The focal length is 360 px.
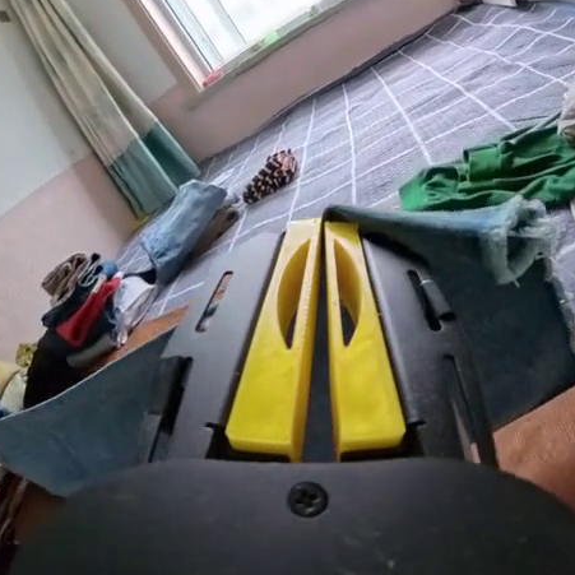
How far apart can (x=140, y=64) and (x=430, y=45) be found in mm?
2036

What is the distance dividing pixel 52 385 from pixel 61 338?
0.640ft

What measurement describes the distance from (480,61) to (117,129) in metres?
2.339

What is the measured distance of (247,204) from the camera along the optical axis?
1.408 metres

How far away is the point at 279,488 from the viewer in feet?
0.173

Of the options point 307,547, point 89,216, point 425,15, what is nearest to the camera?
point 307,547

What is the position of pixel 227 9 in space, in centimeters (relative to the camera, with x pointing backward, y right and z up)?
(-219.1, -53.3, 207.8)

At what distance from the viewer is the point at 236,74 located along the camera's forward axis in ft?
7.203

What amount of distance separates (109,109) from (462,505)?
9.210 ft

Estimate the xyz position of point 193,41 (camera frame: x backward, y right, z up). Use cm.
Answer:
(-225.9, -78.0, 181.4)

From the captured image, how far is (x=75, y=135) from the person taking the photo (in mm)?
2314

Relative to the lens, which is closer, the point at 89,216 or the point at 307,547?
the point at 307,547

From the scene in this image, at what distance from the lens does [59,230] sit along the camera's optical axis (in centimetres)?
207.1

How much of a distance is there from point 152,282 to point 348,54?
1.858 meters

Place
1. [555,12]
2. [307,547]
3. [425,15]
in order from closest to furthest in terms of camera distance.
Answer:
1. [307,547]
2. [555,12]
3. [425,15]

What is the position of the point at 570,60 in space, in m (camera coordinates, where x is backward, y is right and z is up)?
(-0.686, 0.825, 0.643)

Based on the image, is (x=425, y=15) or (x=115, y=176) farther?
(x=115, y=176)

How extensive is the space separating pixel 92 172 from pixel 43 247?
2.549 feet

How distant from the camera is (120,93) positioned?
2.179 meters

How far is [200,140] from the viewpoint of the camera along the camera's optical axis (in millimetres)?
2554

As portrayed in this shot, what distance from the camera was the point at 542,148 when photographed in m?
0.543

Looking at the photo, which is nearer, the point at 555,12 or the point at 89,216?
the point at 555,12

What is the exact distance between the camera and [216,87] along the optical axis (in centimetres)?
227.5
